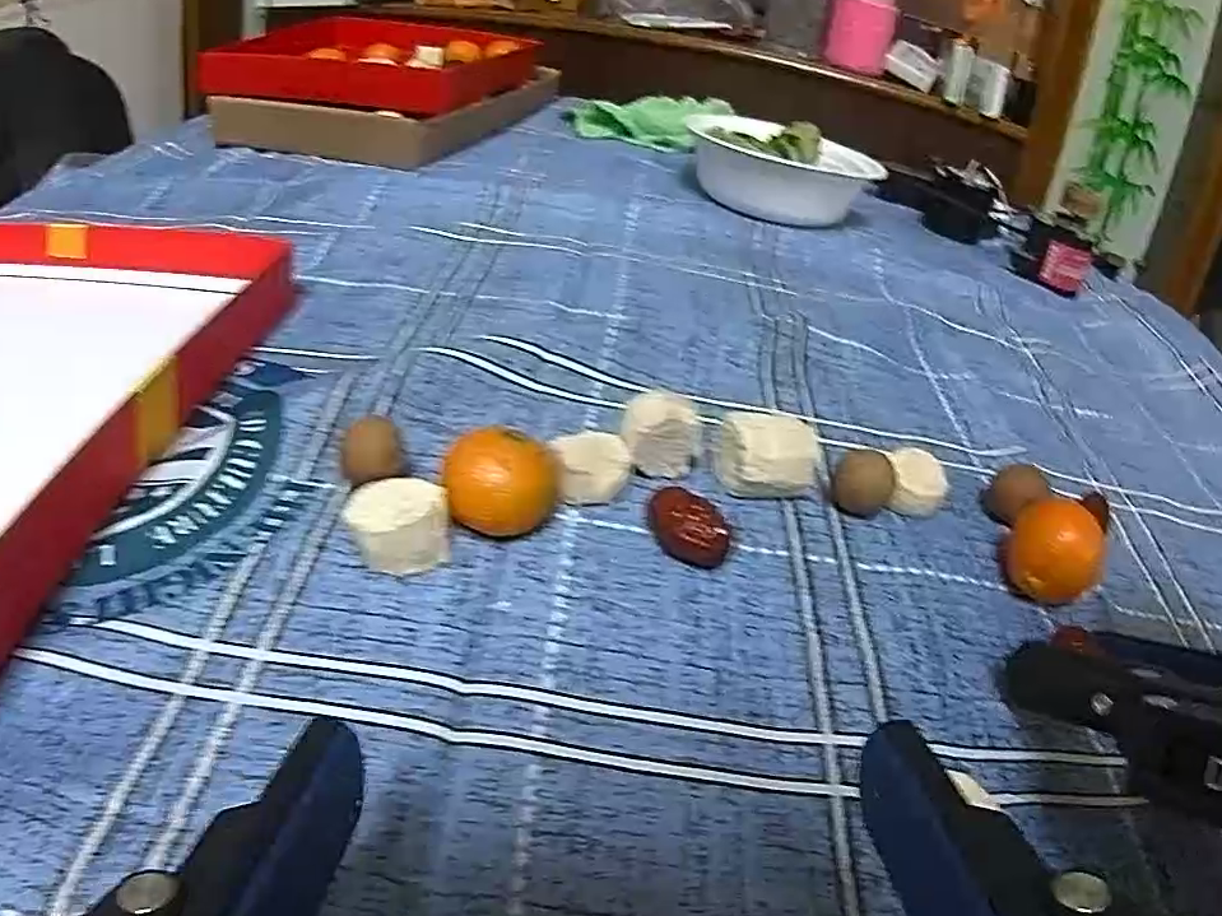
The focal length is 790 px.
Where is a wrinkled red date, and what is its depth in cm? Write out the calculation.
Position in the image: (688, 526)
Edge pixels: (647, 507), (729, 548)
Apparent span = √((729 − 647)² + (548 − 507)²) = 92 px
Actual span ≈ 2.7 cm
Depth = focal length × actual span / apparent span = 790 × 2.7 / 92 = 23.2 cm
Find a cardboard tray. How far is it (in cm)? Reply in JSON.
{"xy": [312, 130], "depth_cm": 50.5}
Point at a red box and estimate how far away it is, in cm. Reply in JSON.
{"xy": [270, 66], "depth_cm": 50.3}
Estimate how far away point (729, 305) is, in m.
0.374
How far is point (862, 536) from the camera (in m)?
0.247
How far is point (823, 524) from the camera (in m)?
0.250
